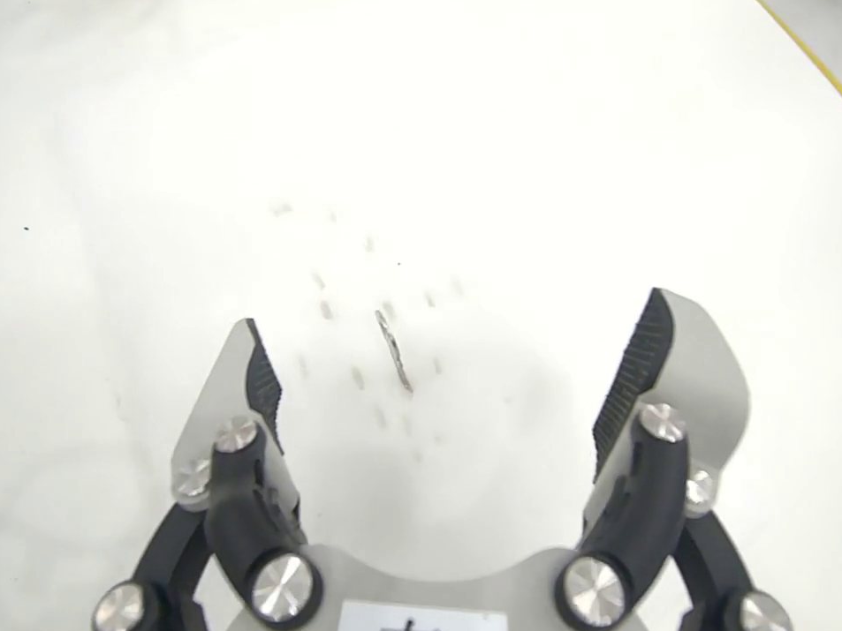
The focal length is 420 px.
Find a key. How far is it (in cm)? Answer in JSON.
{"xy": [395, 349], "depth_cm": 17.0}
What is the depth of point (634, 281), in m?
0.192
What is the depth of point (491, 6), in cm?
23.9
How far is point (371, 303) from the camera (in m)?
0.176
